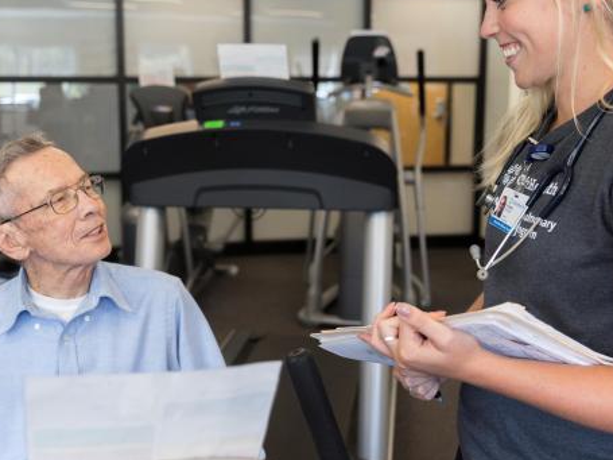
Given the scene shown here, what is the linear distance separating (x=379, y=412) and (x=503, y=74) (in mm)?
5009

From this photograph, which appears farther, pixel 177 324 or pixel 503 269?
pixel 177 324

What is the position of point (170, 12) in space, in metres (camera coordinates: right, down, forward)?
(-1.09, -1.73, 6.73)

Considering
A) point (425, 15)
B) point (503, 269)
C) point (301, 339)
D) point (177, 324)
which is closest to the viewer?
point (503, 269)

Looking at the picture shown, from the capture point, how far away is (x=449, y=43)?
7146mm

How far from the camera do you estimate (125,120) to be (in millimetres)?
6771

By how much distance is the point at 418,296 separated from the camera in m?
5.45

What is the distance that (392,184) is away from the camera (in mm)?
2239

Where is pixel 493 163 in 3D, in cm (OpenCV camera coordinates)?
(30, -11, 137)

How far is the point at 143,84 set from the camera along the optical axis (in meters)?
5.10

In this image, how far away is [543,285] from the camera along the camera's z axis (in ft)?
3.49

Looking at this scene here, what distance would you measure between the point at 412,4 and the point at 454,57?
1.86 feet

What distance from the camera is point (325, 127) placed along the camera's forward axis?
2.32m

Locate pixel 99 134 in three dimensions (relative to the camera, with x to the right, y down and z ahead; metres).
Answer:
(-1.68, -0.78, 6.80)

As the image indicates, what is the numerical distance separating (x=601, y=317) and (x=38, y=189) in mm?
1021

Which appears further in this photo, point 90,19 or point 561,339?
point 90,19

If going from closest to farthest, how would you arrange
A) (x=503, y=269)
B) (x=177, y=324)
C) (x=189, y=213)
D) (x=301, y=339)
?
1. (x=503, y=269)
2. (x=177, y=324)
3. (x=301, y=339)
4. (x=189, y=213)

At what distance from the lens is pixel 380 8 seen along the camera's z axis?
7037 millimetres

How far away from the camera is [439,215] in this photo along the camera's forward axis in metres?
7.44

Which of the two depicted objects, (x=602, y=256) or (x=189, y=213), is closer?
(x=602, y=256)

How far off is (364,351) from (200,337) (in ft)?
1.80

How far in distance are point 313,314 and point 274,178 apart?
2.89m

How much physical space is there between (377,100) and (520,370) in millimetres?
4311
